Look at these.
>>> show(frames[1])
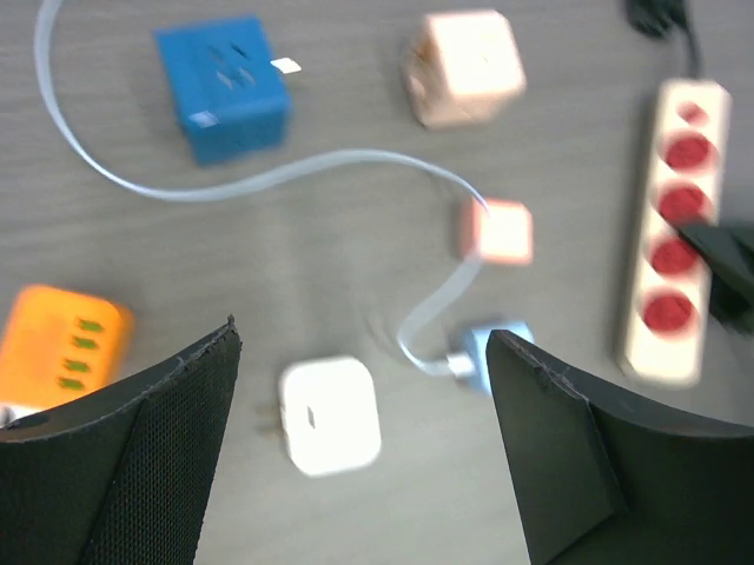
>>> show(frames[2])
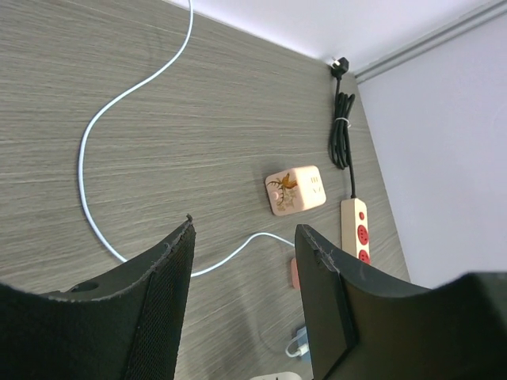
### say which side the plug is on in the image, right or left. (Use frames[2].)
Right.

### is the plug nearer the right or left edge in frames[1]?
Left.

